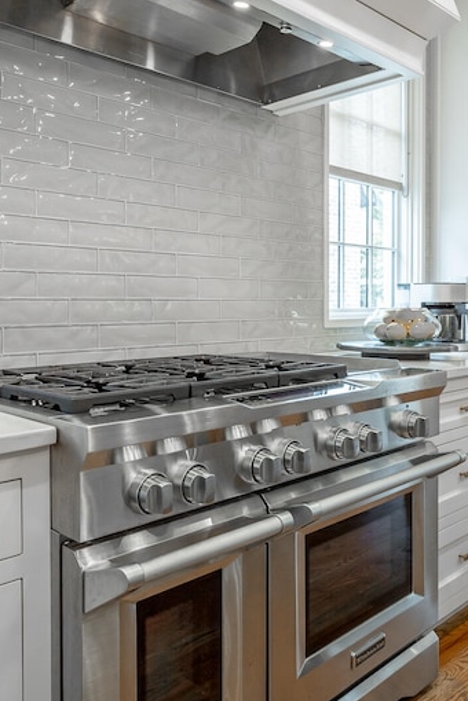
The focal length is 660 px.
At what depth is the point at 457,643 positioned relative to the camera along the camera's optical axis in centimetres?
228

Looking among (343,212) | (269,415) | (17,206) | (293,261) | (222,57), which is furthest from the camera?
(343,212)

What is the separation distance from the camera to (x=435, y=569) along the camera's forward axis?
1979 mm

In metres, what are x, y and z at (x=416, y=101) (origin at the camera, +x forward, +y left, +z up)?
(3.40, -0.94, 1.31)

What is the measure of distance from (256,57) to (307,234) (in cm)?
73

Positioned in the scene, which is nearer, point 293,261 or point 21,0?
point 21,0

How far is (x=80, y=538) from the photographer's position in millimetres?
1070

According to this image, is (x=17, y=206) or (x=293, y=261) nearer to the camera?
(x=17, y=206)

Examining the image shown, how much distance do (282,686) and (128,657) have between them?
46cm

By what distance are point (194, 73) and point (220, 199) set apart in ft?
1.37

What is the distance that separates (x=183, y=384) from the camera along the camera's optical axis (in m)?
1.36

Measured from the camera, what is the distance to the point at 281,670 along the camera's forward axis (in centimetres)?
144

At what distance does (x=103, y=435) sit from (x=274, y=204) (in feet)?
5.22

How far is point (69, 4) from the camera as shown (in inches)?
63.0

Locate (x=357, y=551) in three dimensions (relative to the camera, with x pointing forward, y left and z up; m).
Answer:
(1.68, -0.30, -0.50)

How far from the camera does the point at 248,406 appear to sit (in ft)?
4.33

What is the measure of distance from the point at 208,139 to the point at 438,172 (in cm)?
175

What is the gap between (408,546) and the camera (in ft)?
6.23

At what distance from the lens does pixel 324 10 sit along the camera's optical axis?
1.62 m

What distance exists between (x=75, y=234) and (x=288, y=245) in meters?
0.97

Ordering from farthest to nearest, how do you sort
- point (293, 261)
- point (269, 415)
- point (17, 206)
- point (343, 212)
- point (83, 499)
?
point (343, 212)
point (293, 261)
point (17, 206)
point (269, 415)
point (83, 499)

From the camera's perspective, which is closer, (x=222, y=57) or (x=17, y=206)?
(x=17, y=206)

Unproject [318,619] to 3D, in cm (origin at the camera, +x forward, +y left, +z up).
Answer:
(156, -19, -62)
